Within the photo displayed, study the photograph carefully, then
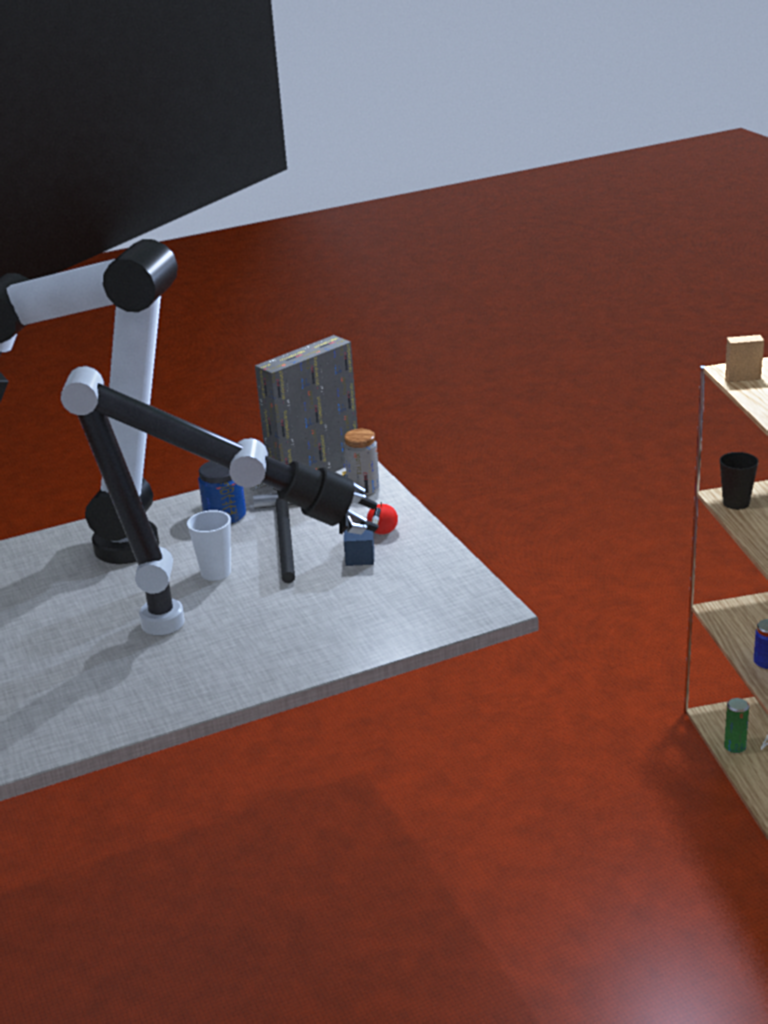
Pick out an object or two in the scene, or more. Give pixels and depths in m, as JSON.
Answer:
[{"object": "box", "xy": [308, 403], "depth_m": 2.860}, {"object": "jar", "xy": [221, 491], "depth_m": 2.765}]

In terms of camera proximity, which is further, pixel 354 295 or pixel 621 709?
pixel 354 295

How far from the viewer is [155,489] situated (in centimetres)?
492.2

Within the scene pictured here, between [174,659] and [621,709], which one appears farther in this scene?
[621,709]

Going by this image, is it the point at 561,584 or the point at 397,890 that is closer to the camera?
the point at 397,890

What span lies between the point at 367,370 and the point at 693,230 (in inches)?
83.38

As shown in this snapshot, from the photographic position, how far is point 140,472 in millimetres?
2652

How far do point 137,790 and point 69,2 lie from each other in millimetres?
4392

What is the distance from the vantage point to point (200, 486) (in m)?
2.783

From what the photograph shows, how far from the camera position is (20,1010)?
295.8cm

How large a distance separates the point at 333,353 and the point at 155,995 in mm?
1369

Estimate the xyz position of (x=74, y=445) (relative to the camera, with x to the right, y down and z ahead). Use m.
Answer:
(-1.132, -0.243, 5.262)

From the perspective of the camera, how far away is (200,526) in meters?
2.636

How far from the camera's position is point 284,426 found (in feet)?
9.310

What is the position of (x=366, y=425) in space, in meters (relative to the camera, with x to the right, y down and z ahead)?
(-0.064, -0.316, 5.256)

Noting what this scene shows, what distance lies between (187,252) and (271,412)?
4.455 metres

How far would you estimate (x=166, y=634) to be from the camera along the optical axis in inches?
97.74

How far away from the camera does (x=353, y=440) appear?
110.97 inches
